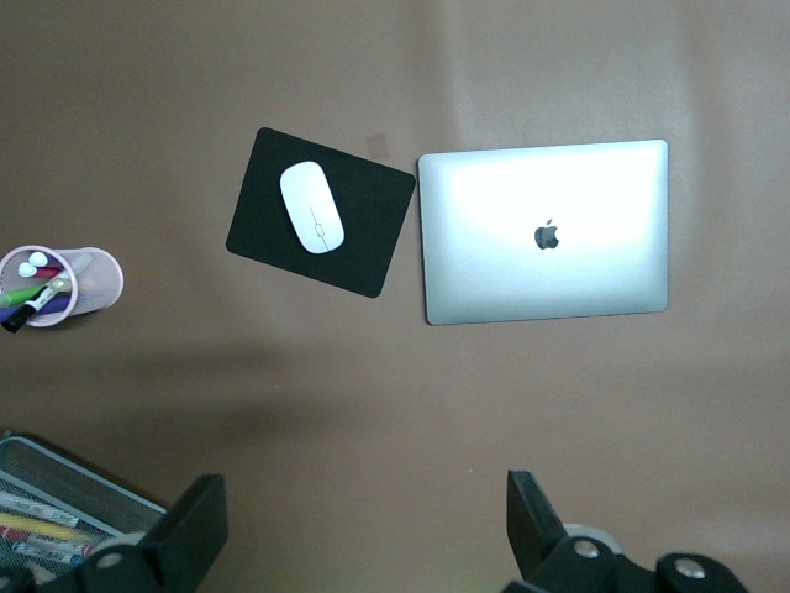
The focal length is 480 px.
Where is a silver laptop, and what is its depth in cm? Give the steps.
Position in the image: (538, 234)
Edges: (423, 239), (667, 225)
Span in pixels = sqrt((667 - 423)**2 + (239 - 225)**2) = 244 px
Real span ~ 29.9 cm
Depth = focal length * real span / span in pixels = 480 * 29.9 / 244 = 58.8 cm
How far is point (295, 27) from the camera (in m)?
0.57
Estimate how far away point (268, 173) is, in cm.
59.4
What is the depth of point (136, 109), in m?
0.59
